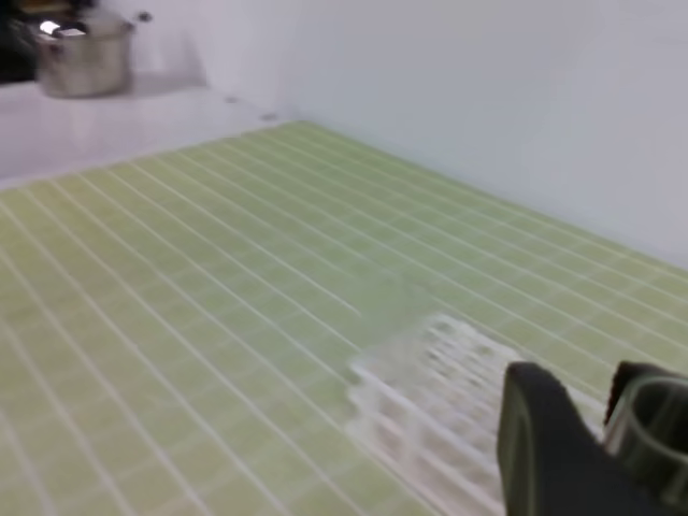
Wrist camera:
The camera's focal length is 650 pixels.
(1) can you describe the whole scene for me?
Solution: a green surface with a grid of pale lines fills most of the view, and a white slotted object sits on it, partly hidden by dark gripper parts at the lower right. behind it there's a plain pale wall on the right and a whitish surface with a shiny metal pot at the upper left. the whole image is fairly blurry.
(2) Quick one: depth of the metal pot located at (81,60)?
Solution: 52.7 inches
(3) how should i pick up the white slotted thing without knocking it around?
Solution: grip it gently by opposite sides and lift it straight up.
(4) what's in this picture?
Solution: a blurry view of a green surface with pale grid lines, with a white slotted object on it, a silver pot in the back and dark gripper parts in the corner.
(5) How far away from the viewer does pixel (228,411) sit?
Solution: 20.6 inches
